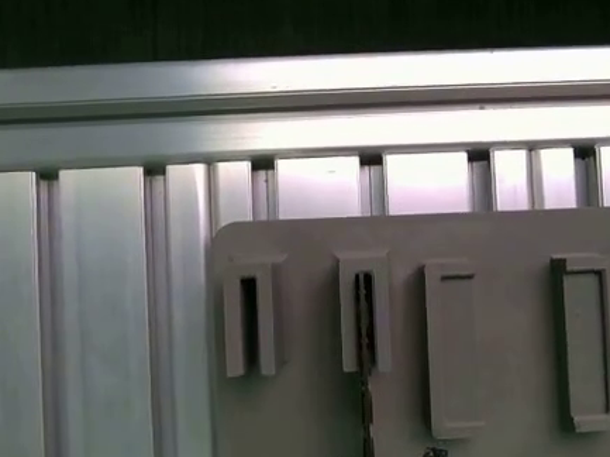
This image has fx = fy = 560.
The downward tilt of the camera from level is 86°.
